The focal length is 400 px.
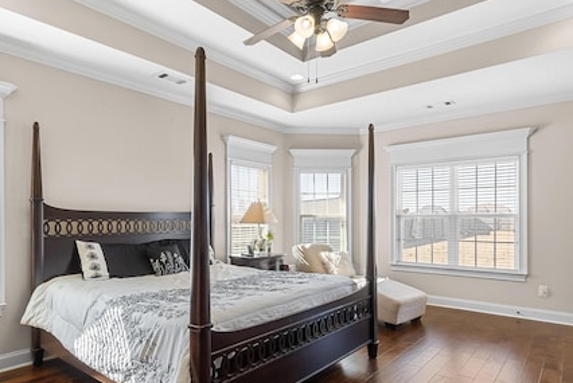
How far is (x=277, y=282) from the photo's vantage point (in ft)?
10.3

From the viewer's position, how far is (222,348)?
2.04 meters

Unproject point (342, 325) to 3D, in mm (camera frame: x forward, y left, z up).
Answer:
(3165, -444, -1091)

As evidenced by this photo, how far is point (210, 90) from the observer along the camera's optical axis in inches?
175

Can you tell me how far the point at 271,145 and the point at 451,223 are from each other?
2.79 m

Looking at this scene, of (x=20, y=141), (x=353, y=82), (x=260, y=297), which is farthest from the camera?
(x=353, y=82)

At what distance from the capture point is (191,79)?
417 centimetres

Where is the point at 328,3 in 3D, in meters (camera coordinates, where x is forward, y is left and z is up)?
(2.56, -0.26, 1.16)

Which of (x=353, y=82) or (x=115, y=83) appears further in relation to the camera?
(x=353, y=82)

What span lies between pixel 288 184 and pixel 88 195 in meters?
3.26

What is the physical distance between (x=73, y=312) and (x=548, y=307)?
515cm

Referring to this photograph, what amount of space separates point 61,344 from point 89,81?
2.44m

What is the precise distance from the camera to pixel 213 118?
5120 mm

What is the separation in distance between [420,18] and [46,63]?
3384mm

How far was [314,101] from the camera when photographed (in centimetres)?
524

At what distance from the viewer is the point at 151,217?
4.19m

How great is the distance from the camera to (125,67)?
12.5 ft

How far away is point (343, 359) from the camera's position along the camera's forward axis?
130 inches

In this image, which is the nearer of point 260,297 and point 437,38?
point 260,297

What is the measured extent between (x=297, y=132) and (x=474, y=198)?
2710mm

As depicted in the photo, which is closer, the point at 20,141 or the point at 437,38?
the point at 20,141

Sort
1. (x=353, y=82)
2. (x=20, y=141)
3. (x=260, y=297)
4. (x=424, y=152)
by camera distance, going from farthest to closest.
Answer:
(x=424, y=152) → (x=353, y=82) → (x=20, y=141) → (x=260, y=297)

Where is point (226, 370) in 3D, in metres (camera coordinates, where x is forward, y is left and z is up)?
(2.08, 0.33, -0.97)
